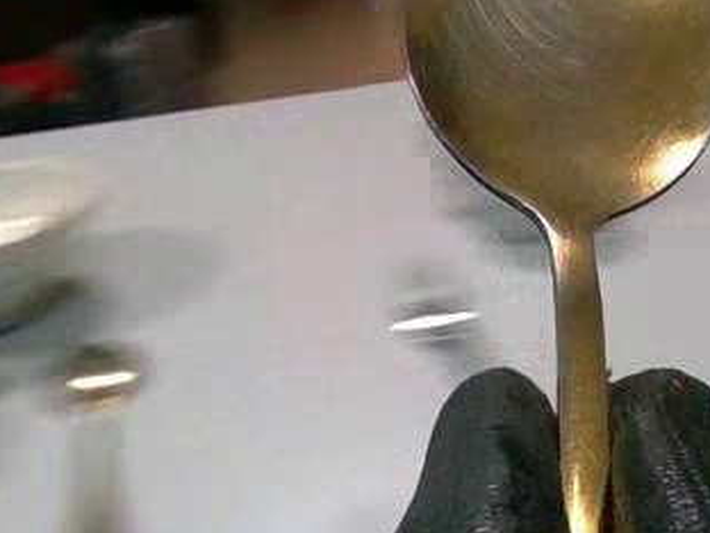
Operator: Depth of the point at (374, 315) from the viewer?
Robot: 0.475 metres
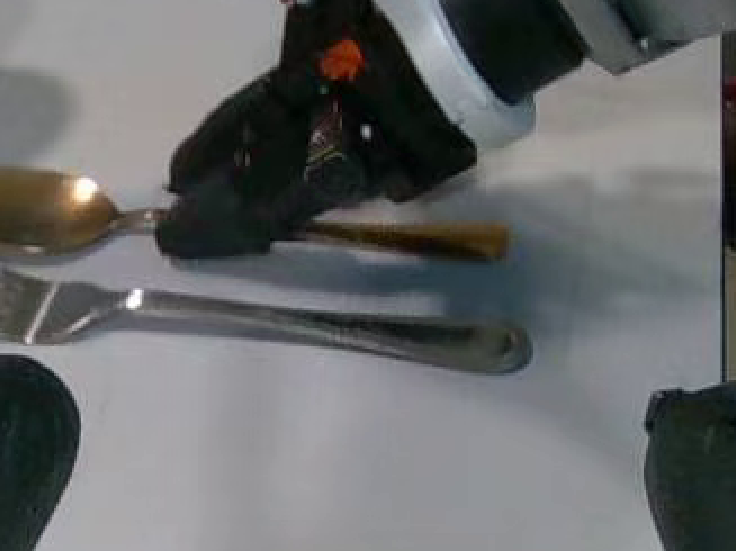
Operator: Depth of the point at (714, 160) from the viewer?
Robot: 0.321 metres
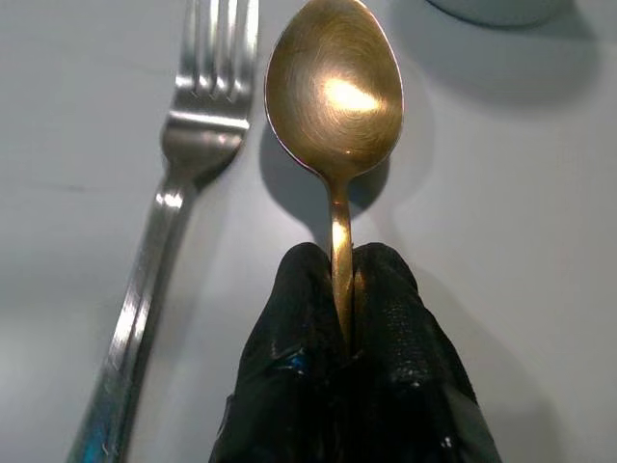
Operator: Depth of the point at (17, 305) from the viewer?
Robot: 0.095 metres
